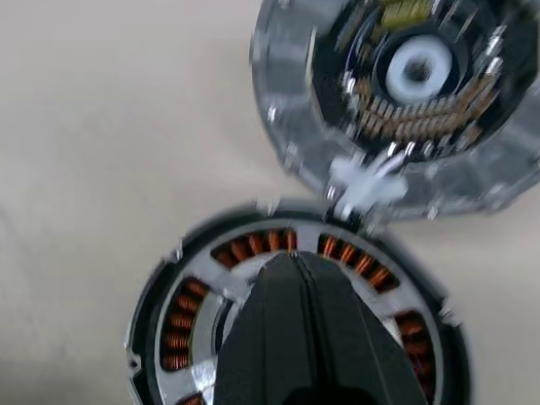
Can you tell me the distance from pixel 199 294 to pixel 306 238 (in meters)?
0.034

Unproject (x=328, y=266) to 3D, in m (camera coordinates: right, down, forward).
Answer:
(0.012, 0.013, 0.084)

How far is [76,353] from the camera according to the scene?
0.129 meters

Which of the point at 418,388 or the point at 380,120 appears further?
the point at 380,120

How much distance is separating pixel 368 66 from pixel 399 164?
31 mm

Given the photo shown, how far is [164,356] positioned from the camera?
103 mm

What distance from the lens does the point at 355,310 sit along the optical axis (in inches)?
2.76

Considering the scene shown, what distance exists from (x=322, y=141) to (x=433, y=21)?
4.4 cm

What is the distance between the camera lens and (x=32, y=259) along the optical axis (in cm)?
14.9

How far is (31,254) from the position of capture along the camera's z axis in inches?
5.91

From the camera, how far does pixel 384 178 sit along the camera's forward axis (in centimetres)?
12.1

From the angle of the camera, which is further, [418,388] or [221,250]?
[221,250]

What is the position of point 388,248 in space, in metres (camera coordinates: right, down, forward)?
(0.032, 0.013, 0.113)

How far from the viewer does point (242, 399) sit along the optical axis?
0.058 m

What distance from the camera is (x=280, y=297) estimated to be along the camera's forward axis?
0.241 ft

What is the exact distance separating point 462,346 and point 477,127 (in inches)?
2.31

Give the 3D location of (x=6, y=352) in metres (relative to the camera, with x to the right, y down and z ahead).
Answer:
(-0.088, 0.050, 0.128)

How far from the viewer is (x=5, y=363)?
126mm

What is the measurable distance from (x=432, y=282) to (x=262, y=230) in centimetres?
4.7

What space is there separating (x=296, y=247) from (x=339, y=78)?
53 mm
